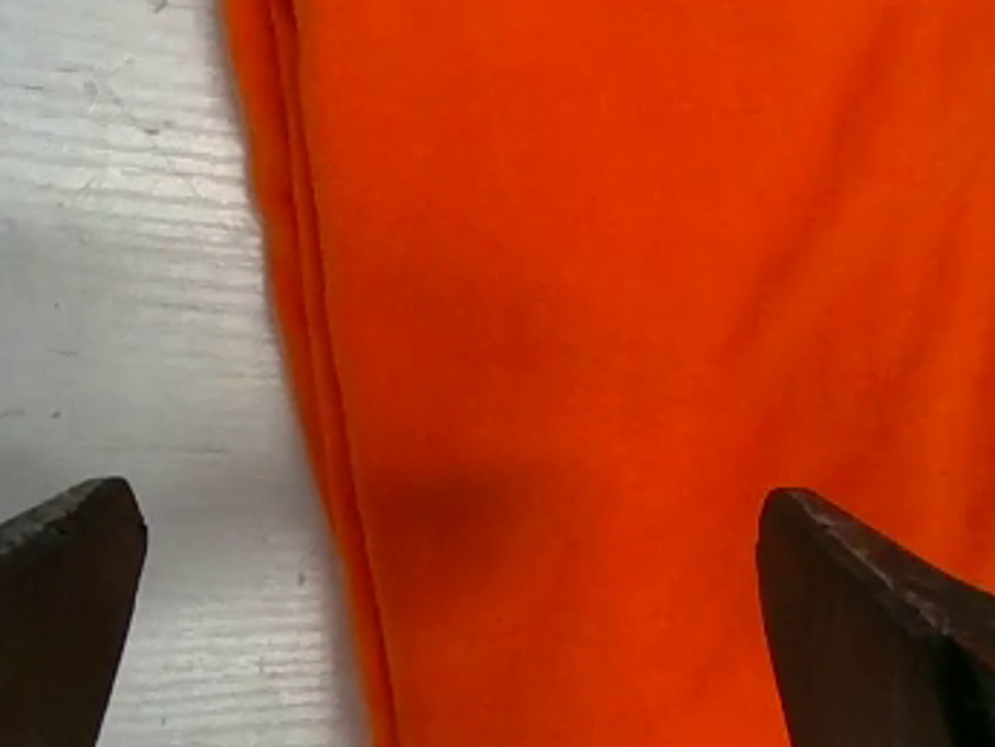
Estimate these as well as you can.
Report the distance the orange cloth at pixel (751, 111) lies ahead of the fingertips along the gripper's heading. Use centimetres. Return JSON.
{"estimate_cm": 9}

How far sideways must you move the gripper to be aligned with the orange cloth? Use centimetres. Return JSON. Positive means left.
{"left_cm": -5}

